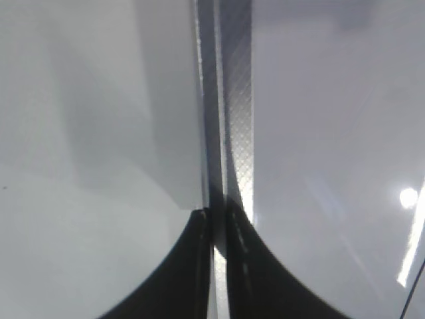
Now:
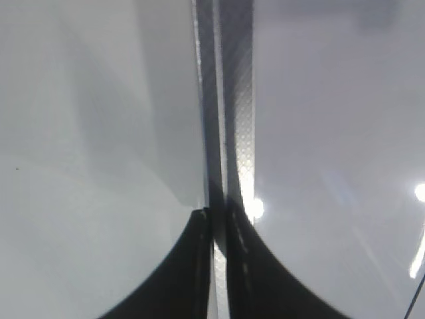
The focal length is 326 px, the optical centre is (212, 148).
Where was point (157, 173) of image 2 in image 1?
[155, 177]
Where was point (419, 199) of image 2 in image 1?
[404, 205]
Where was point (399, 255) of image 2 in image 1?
[387, 260]
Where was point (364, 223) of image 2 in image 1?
[353, 228]
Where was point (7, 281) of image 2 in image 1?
out of view
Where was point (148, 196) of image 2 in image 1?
[146, 200]
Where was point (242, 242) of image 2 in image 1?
on the gripper
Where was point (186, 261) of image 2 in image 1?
on the gripper
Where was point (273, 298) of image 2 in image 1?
on the gripper
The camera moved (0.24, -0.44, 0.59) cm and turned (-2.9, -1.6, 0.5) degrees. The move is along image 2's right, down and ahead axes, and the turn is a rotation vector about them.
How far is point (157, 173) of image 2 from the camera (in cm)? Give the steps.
Same point in image 1: (155, 177)
Lens distortion: small
With the camera's turn undone = (155, 177) rotated by (2.9, 1.6, -0.5) degrees = (165, 161)
Parallax in y = 161 - 173 = -12 px
Pixels from centre = 161 - 148 = 13 px
Depth = (focal length * move down - pixels from centre * move ahead) / parallax = (326 * (-0.44) - 13 * 0.59) / (-12) = (-143.44 - 7.67) / (-12) = -151.11 / (-12) = 12.6 cm
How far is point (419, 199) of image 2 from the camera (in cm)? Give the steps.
Same point in image 1: (404, 205)
Lens distortion: small
With the camera's turn undone = (404, 205) rotated by (2.9, 1.6, -0.5) degrees = (415, 187)
Parallax in y = 187 - 199 = -12 px
Pixels from centre = 187 - 148 = 39 px
Depth = (focal length * move down - pixels from centre * move ahead) / parallax = (326 * (-0.44) - 39 * 0.59) / (-12) = (-143.44 - 23.01) / (-12) = -166.45 / (-12) = 13.9 cm
